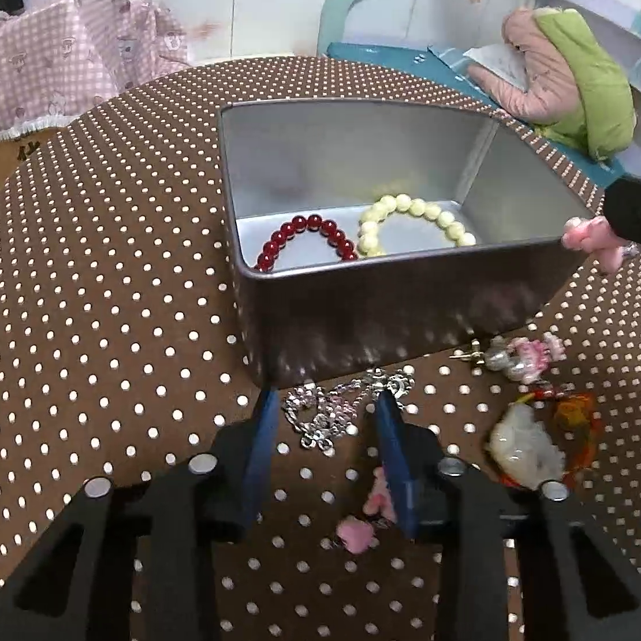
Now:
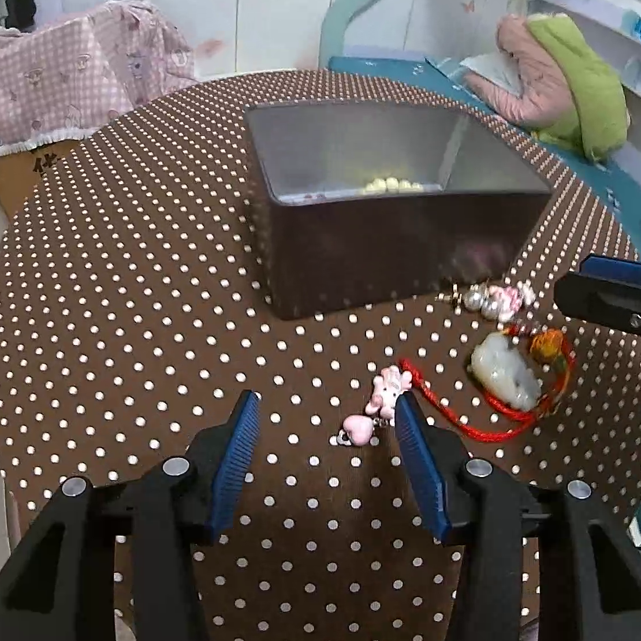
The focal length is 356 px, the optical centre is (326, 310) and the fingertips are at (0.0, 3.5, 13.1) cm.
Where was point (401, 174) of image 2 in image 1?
[412, 189]
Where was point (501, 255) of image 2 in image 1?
[529, 299]
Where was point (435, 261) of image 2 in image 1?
[452, 312]
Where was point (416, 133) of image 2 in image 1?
[430, 138]
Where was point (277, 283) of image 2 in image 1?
[256, 347]
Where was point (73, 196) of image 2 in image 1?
[43, 192]
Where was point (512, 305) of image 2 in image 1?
[539, 363]
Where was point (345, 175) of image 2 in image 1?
[342, 189]
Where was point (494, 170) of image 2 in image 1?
[522, 182]
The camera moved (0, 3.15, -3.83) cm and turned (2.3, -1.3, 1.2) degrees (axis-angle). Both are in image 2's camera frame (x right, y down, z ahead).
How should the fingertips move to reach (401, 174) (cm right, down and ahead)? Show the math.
Match in image 1: (412, 189)
Lens distortion: too large to triangulate
Depth ≈ 23.1 cm
Right of the camera ≈ 5.2 cm
Down from the camera ≈ -9.5 cm
Offset = (right, down, depth) − fingertips = (5.2, -9.5, 23.1) − (0.0, 3.5, 13.1) = (5.2, -13.0, 10.0) cm
Would closing now pinch that exact spot? no
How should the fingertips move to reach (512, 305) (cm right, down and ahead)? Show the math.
Match in image 1: (539, 363)
Lens distortion: too large to triangulate
Depth ≈ 18.0 cm
Right of the camera ≈ 10.4 cm
Down from the camera ≈ -0.3 cm
Offset = (right, down, depth) − fingertips = (10.4, -0.3, 18.0) − (0.0, 3.5, 13.1) = (10.4, -3.8, 4.9) cm
Would closing now pinch that exact spot? no
